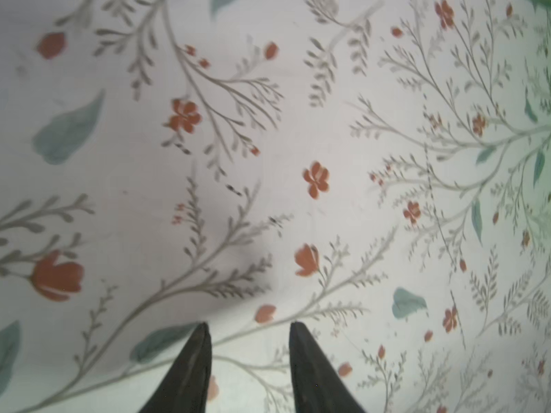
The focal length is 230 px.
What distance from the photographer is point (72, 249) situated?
0.257 ft

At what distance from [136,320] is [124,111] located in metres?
0.078

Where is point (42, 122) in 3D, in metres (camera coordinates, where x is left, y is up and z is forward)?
(0.082, 0.028, 0.074)

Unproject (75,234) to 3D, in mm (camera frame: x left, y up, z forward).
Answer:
(74, -10, 79)

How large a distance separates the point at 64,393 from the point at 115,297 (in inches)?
1.41

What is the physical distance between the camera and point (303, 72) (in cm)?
11.8

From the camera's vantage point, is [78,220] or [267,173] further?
[267,173]

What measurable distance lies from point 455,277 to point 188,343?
0.604ft

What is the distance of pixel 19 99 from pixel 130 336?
0.294 ft

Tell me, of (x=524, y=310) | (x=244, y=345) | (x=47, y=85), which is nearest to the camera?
(x=47, y=85)

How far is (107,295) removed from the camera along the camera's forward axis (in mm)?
84

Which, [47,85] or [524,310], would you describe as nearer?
[47,85]

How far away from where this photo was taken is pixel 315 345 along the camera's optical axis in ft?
0.245

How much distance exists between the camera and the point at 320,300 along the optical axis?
0.126 meters

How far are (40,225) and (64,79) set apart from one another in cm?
5.0

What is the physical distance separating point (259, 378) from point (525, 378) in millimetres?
248

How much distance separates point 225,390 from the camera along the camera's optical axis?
105 mm

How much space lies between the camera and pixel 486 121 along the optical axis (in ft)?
0.612

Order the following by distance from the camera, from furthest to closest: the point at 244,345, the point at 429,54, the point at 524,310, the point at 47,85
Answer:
the point at 524,310
the point at 429,54
the point at 244,345
the point at 47,85

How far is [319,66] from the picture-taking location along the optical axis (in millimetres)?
122

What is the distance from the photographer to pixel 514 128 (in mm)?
202

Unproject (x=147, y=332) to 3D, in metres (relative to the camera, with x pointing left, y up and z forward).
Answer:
(0.052, -0.048, 0.090)

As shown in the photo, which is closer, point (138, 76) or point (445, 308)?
point (138, 76)
